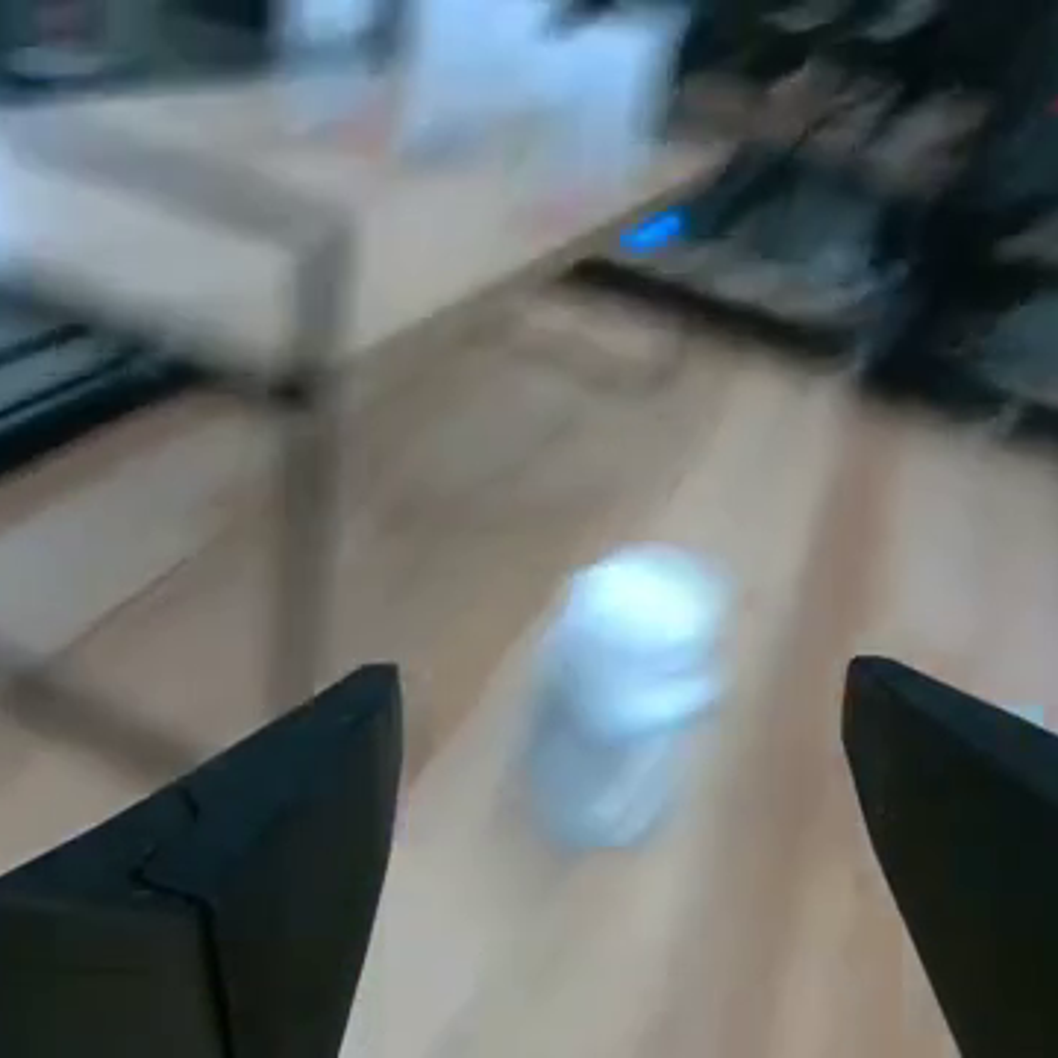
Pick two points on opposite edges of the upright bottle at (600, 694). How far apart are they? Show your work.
Actual size ≈ 5.3 cm
Edges: (536, 686), (711, 710)
Size in the image = √((711 - 536)² + (710 - 686)²) = 177 px
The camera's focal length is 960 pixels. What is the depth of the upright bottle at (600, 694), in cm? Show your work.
Distance from the camera = focal length · actual size / size in the image = 960 · 5.3 / 177 = 28.7 cm
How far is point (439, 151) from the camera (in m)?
0.400
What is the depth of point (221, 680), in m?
0.330
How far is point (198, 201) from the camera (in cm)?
28.8
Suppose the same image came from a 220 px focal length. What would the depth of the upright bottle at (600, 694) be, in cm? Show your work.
Distance from the camera = focal length · actual size / size in the image = 220 · 5.3 / 177 = 6.6 cm
